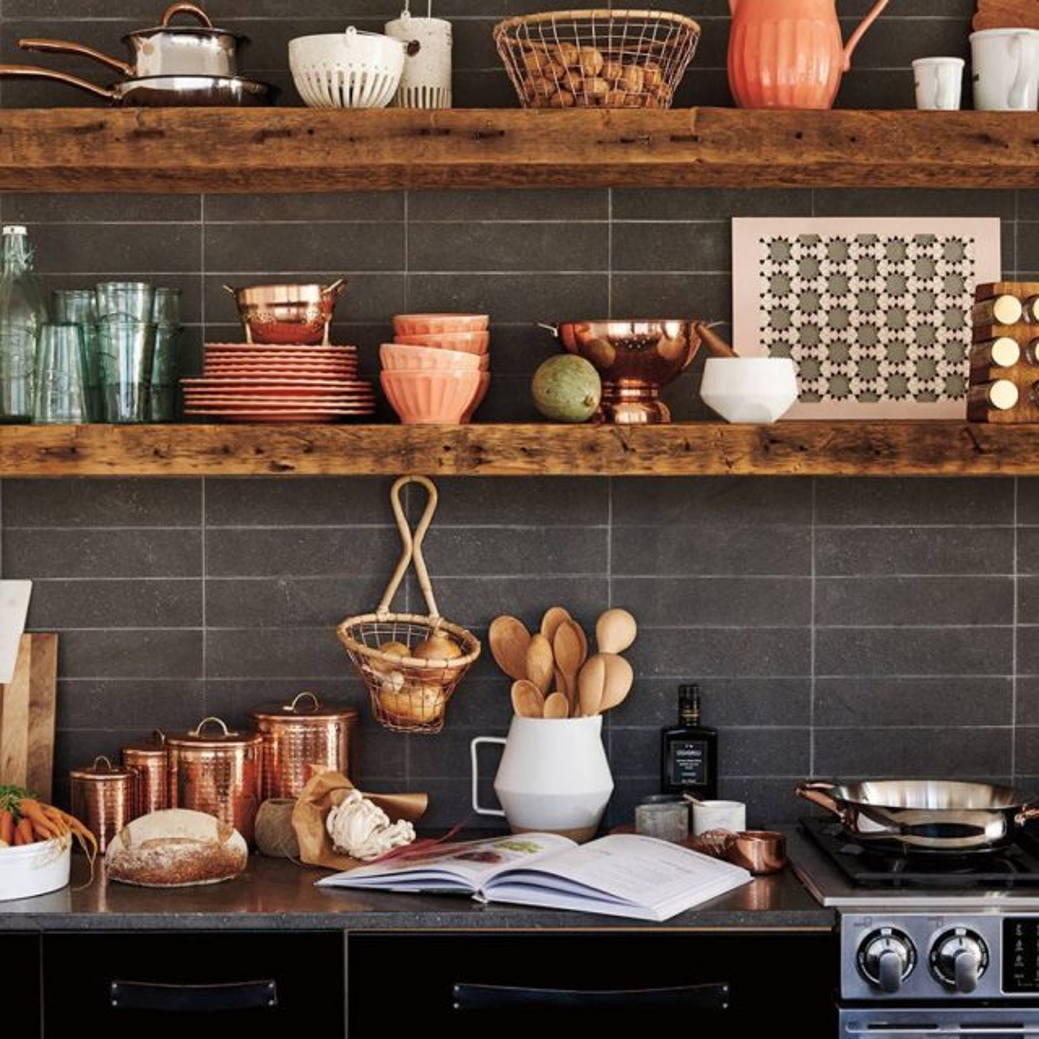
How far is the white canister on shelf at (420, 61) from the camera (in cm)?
278.3
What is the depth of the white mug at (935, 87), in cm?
269.5
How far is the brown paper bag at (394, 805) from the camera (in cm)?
264.5
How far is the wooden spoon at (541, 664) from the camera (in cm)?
288.7
